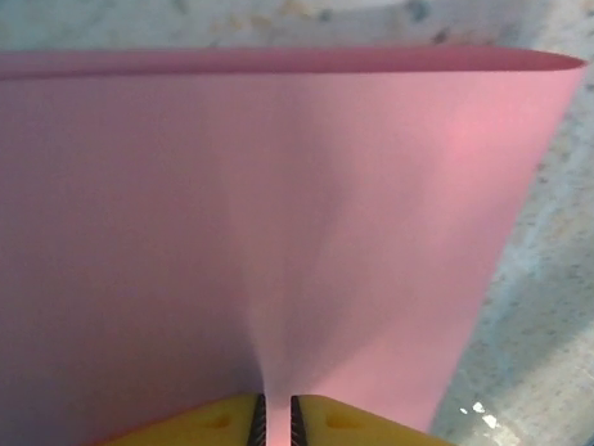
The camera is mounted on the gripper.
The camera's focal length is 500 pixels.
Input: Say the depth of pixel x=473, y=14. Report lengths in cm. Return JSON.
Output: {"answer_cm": 7.8}
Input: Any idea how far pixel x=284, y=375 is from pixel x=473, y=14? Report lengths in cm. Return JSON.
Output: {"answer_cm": 6.8}
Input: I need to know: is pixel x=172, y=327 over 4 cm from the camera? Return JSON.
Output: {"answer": true}
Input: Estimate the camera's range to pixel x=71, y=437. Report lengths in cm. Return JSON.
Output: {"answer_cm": 6.6}
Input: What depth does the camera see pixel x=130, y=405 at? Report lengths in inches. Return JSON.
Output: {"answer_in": 2.8}
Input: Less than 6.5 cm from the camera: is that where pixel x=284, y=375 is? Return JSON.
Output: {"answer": false}
